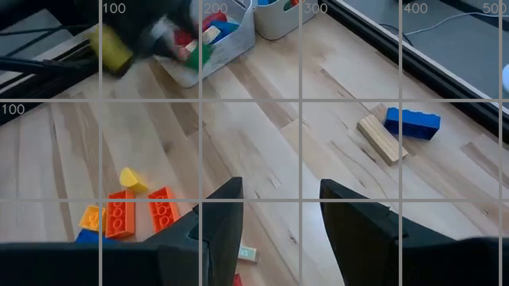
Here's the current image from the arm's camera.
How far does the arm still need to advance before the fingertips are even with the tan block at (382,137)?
Looking down the gripper's axis, the fingertips are behind the tan block at (382,137) by 240 mm.

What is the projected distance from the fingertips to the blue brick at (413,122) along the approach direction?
The gripper's remaining advance to be level with the blue brick at (413,122) is 231 mm.

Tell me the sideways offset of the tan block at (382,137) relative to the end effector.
The lateral move that lines the hand up with the tan block at (382,137) is 159 mm right.

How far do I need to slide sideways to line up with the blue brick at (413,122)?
Measured left/right from the fingertips, the blue brick at (413,122) sits 193 mm right.

